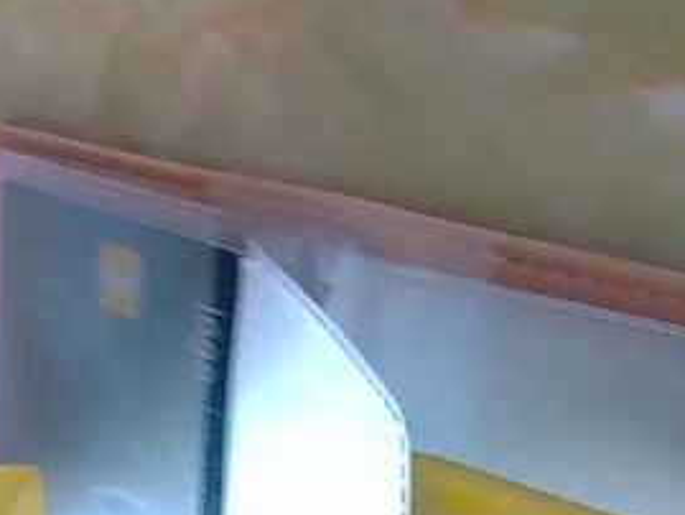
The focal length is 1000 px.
Query: How far do you reckon point (115, 363) is from point (169, 54), in metres? Digits only.
Result: 0.048
Query: Find the distance between point (115, 363) and the camera. Answer in metres. Digits only.
Result: 0.154
Query: Looking at this photo, what's the depth of point (592, 480), in metres? Digits only.
Result: 0.119
Query: Which one is closer to the lens, point (113, 462) or point (319, 159), in this image?
Result: point (319, 159)
Query: What distance separates point (113, 462) from point (319, 159), in metres? Digits only.
Result: 0.061
Query: So is point (115, 508) further from the camera than 0.4 meters, would you say?
Result: no
Query: Hey, which is nearer the camera, point (169, 54) or point (561, 457)?
Result: point (561, 457)
